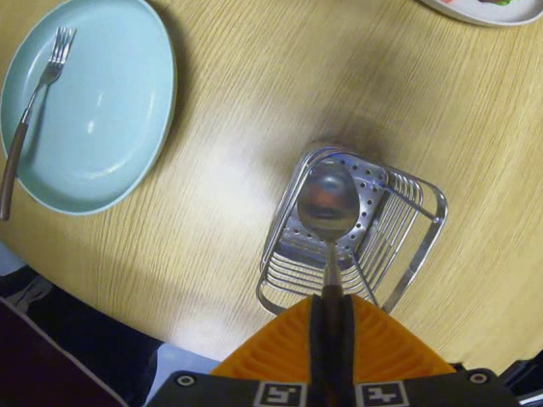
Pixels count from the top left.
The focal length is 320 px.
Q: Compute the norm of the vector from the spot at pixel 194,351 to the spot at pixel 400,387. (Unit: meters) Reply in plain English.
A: I'd say 0.293 m.
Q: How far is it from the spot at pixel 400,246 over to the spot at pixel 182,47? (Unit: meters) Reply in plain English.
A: They're about 0.255 m apart.
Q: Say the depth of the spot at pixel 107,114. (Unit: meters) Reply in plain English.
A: About 0.230 m.
